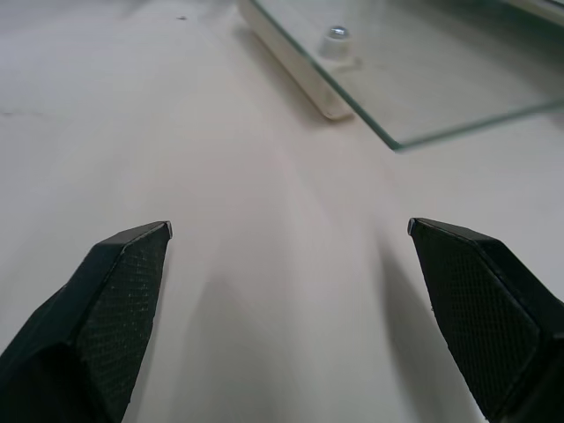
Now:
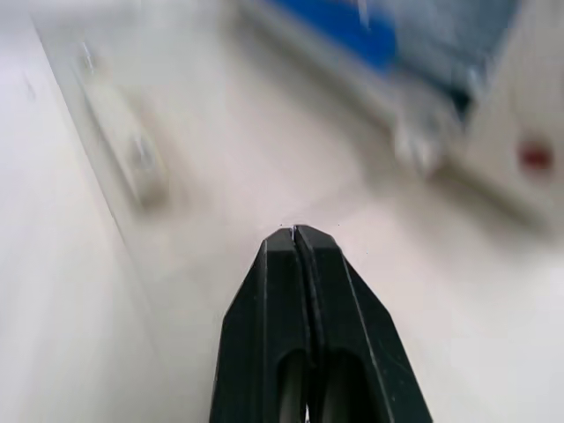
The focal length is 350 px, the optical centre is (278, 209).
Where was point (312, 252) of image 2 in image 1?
on the gripper
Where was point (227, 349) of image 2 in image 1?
on the gripper
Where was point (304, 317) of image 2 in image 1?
on the gripper
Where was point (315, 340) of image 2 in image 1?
on the gripper
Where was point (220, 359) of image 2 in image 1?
on the gripper
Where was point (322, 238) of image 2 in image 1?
on the gripper
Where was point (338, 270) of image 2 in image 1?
on the gripper
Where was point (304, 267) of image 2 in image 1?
on the gripper
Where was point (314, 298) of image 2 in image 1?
on the gripper
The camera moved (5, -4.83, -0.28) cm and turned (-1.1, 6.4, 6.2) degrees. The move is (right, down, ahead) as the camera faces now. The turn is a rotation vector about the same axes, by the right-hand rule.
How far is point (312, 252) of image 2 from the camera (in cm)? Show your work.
In image 1: it moves with the camera, so can't triangulate
Depth by eye ≈ 7.3 cm
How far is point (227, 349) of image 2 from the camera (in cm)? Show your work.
In image 1: it moves with the camera, so can't triangulate
Depth by eye ≈ 5.8 cm
